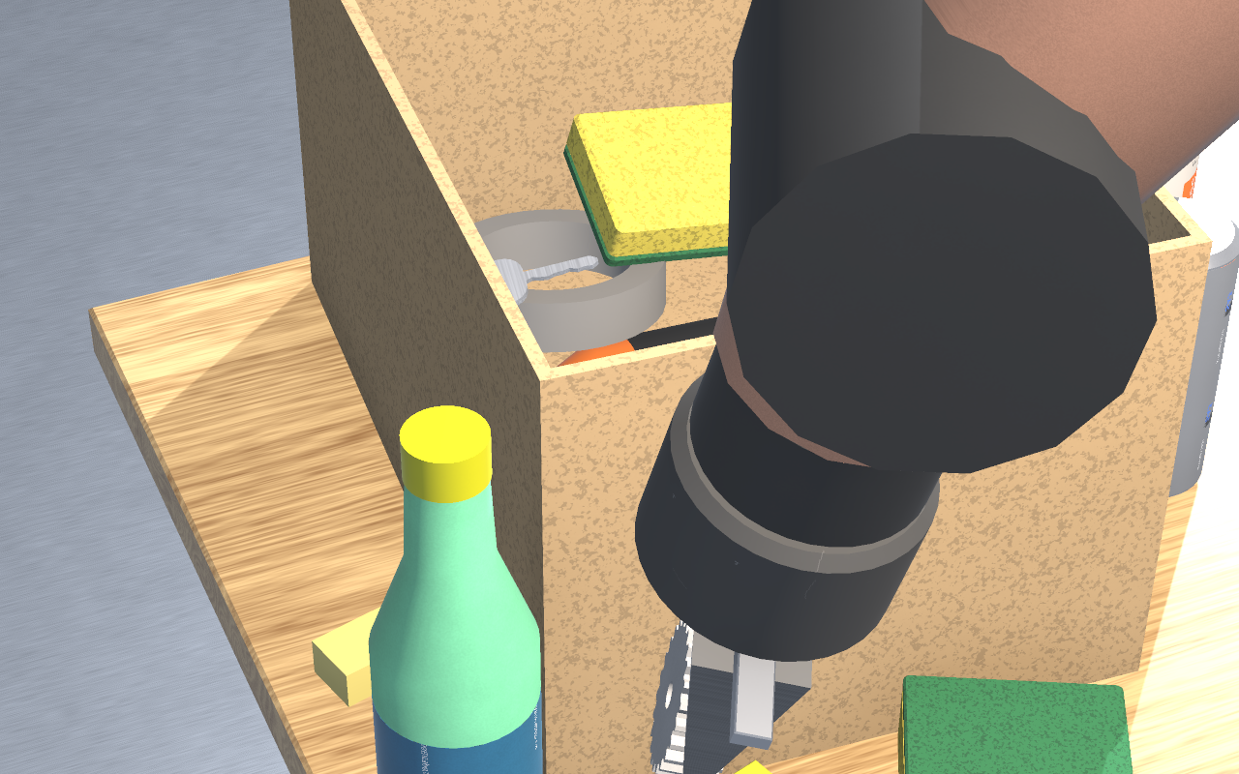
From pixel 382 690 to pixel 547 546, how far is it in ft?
0.274

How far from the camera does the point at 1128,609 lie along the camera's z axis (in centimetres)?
111.0

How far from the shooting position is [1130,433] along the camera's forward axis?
1.047 metres

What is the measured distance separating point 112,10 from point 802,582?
255.9 centimetres

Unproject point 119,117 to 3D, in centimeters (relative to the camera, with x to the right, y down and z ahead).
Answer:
(-55.4, -29.9, 300.8)

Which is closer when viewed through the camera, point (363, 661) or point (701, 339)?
point (701, 339)

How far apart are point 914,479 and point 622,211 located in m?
0.484

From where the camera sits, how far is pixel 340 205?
4.039ft

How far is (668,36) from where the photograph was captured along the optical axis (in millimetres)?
1326

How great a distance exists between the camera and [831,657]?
3.500ft

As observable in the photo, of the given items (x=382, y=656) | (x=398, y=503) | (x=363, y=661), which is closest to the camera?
(x=382, y=656)

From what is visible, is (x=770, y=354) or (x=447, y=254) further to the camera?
(x=447, y=254)

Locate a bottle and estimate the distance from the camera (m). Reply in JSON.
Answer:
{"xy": [453, 619], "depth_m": 0.916}

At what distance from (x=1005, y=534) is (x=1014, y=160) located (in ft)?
1.461

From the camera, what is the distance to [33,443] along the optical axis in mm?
2562

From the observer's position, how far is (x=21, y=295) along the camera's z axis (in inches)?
108.14

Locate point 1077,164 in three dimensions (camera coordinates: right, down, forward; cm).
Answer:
(10.7, -5.2, 63.2)

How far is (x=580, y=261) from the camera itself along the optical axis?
1.204 meters
